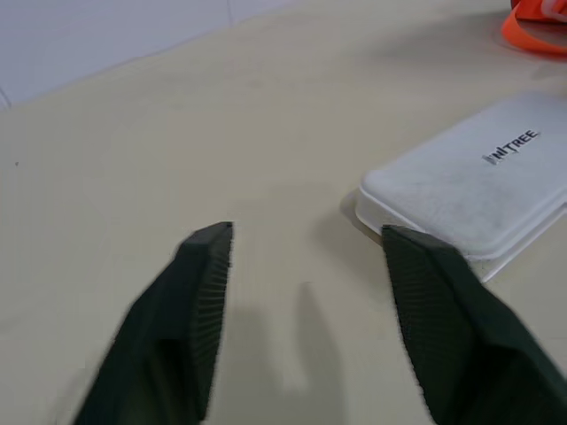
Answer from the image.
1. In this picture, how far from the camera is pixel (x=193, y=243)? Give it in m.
0.080 m
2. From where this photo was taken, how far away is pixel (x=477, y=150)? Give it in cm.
21.1 cm
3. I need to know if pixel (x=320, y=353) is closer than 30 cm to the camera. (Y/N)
Y
